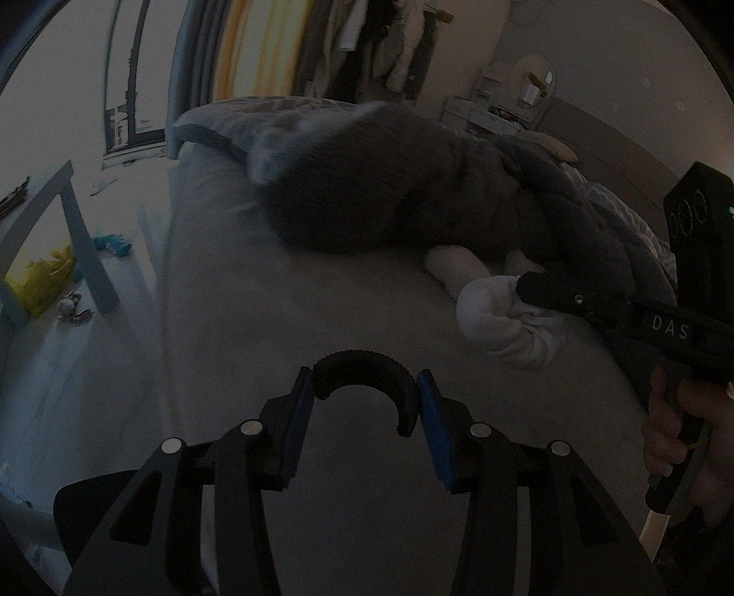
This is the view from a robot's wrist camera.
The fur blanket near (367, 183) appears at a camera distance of 8 inches.
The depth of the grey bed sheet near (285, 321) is 7 inches.
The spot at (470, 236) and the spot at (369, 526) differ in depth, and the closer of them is the spot at (369, 526).
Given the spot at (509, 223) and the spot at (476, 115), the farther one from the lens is the spot at (476, 115).
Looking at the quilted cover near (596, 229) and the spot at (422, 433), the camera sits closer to the spot at (422, 433).
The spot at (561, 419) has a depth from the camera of 7 inches.
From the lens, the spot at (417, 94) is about 59 inches away.
